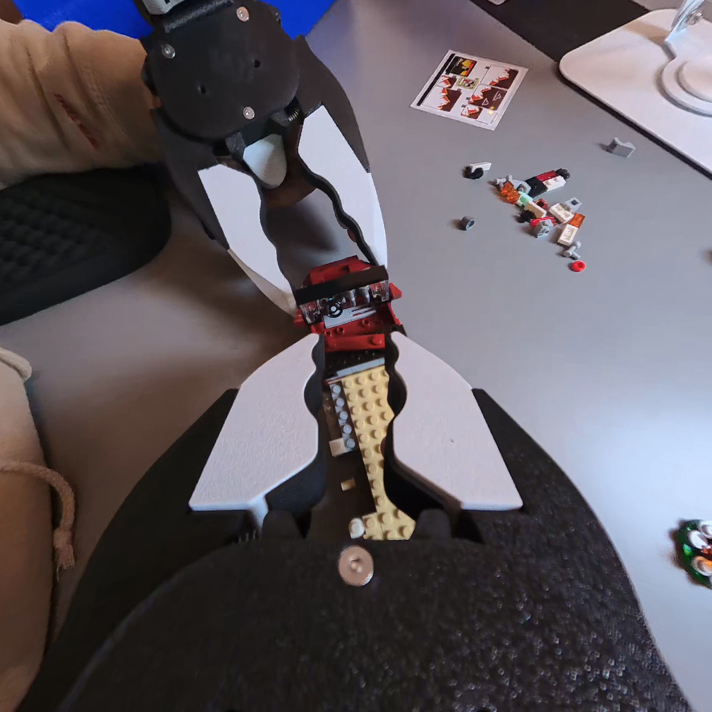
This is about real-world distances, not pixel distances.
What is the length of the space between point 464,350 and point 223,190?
173 millimetres

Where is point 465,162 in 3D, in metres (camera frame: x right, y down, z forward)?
(0.095, -0.169, 0.260)

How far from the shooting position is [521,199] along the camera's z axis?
9.30 inches

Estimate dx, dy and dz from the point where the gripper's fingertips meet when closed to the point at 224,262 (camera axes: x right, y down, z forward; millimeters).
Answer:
(-105, -66, 95)

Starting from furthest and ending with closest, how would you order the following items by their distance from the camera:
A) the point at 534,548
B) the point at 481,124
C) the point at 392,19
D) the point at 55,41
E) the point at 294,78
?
the point at 392,19 > the point at 481,124 > the point at 55,41 > the point at 294,78 > the point at 534,548

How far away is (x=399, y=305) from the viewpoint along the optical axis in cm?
21.6

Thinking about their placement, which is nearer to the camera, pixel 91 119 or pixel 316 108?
pixel 316 108

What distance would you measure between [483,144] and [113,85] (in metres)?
0.285

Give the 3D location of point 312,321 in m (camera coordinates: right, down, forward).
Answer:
(-0.025, -0.019, 0.169)

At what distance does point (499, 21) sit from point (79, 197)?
1.512 ft

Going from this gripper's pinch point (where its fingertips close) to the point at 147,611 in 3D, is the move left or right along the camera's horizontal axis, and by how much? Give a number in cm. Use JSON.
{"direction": "left", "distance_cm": 3.1}

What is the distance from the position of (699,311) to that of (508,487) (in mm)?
246

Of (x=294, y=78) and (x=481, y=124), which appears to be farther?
(x=481, y=124)

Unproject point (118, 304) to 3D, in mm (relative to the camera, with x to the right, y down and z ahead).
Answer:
(-184, -40, 231)

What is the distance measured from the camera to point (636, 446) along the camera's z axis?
0.573 feet

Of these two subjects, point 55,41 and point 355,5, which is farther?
point 355,5

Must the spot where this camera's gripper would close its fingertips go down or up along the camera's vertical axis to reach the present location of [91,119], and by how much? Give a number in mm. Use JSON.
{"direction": "up", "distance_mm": 164}

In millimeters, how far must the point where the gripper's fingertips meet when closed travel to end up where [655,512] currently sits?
189

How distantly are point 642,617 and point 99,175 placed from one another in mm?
388

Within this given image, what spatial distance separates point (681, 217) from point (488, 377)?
20.3cm

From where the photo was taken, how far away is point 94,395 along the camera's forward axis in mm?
206

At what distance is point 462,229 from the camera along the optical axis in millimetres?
236

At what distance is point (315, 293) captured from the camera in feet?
0.533

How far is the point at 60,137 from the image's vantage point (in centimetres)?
22.6

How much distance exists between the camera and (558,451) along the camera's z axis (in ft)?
0.578

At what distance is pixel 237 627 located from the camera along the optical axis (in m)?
0.043

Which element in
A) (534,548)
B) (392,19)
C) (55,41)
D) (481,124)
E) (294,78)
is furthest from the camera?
(392,19)
